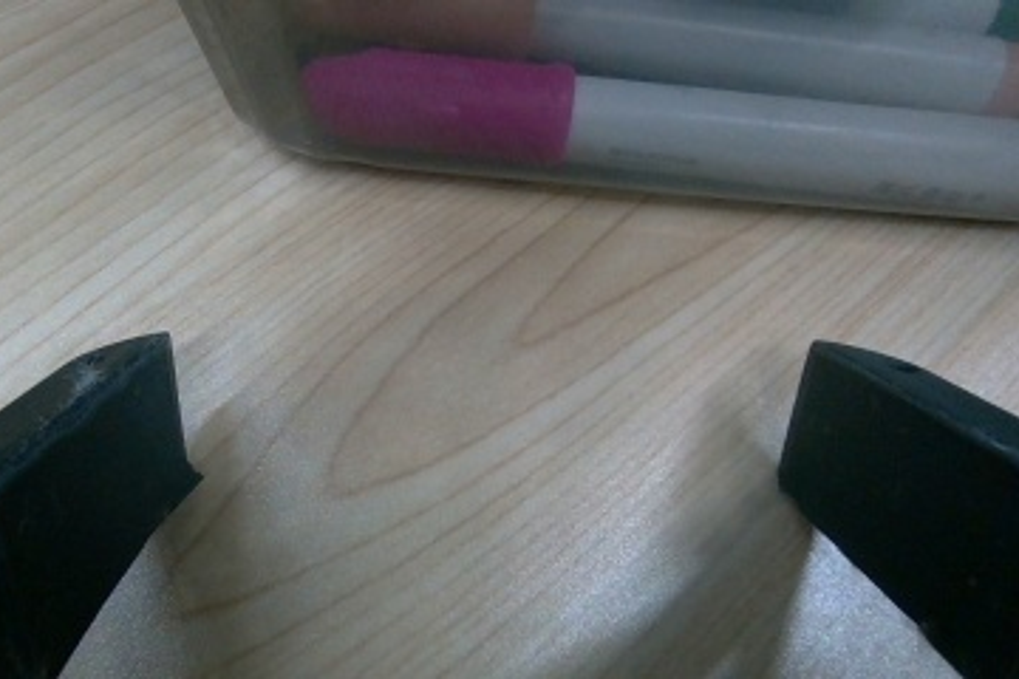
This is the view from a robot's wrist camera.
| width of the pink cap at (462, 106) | 16mm |
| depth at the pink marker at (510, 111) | 104mm |
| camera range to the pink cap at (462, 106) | 104mm |
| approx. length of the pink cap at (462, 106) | 45mm |
